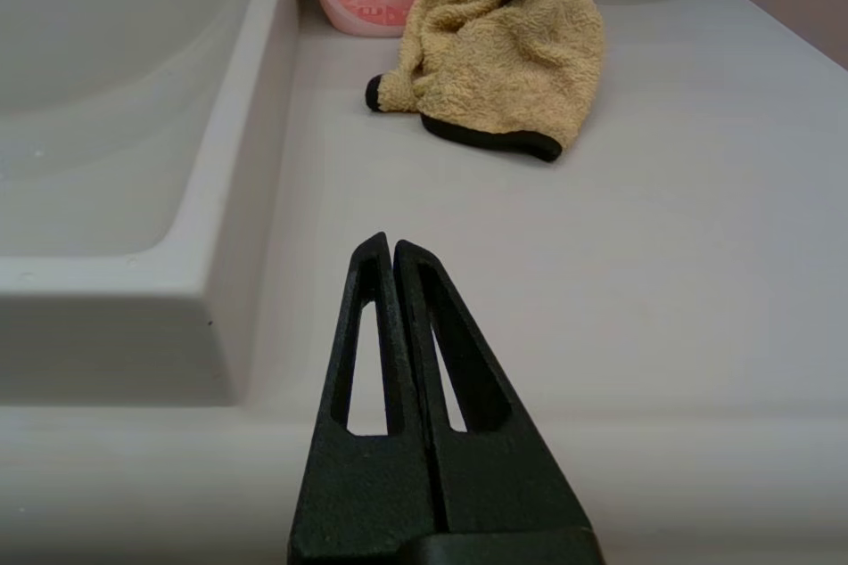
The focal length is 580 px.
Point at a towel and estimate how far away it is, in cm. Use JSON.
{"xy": [493, 77], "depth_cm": 31.8}
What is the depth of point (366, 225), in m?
0.268
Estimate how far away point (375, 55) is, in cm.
39.0
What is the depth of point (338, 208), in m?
0.277
